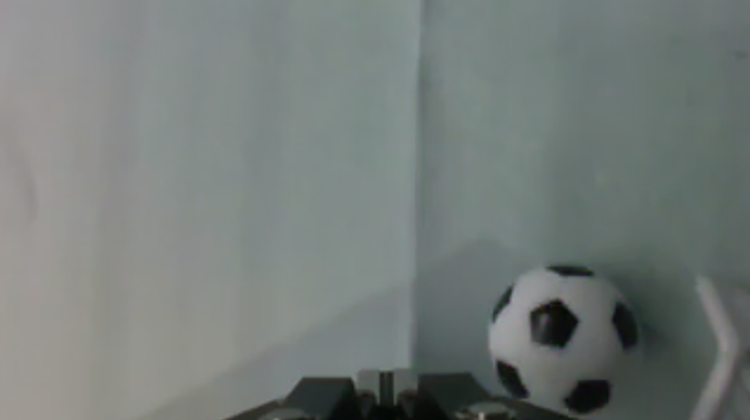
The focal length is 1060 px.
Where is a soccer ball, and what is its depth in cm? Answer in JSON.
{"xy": [564, 333], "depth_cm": 23.5}
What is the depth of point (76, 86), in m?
0.279
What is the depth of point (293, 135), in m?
0.270
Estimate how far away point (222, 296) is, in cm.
27.5
